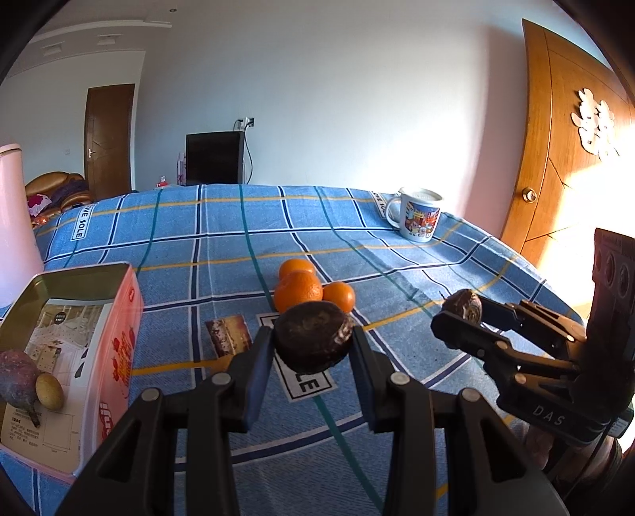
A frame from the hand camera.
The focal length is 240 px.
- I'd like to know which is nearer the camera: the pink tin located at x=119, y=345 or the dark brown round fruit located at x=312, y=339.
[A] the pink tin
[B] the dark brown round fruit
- B
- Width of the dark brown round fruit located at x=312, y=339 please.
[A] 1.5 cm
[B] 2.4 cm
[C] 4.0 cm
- C
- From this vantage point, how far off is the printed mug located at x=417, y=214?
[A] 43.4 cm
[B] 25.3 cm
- A
